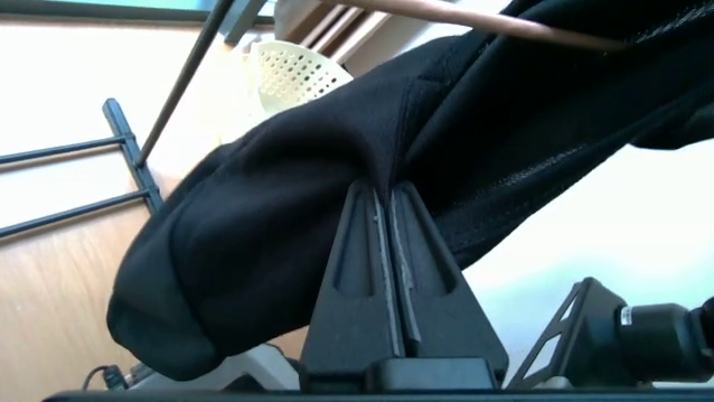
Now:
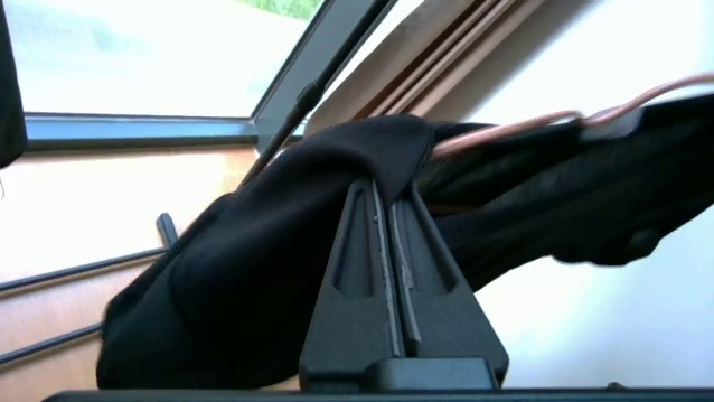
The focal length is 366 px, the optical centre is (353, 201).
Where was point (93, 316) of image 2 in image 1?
[43, 208]
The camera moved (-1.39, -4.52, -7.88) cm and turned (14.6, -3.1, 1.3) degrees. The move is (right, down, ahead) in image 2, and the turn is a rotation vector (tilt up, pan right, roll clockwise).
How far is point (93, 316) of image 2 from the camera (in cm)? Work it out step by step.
Match in image 1: (43, 208)
Lens distortion: small
Corrected for the turn = (43, 208) rotated by (-14.6, 3.1, -1.3) degrees = (66, 308)
Shift in x = 66 - 93 = -27 px
Pixels from centre = 66 - 353 = -287 px
Depth = (focal length × move right - pixels from centre × move ahead) / shift = (366 × (-1.39) - (-287) × (-7.88)) / (-27) = (-508.74 - 2261.56) / (-27) = -2770.3 / (-27) = 102.6 cm
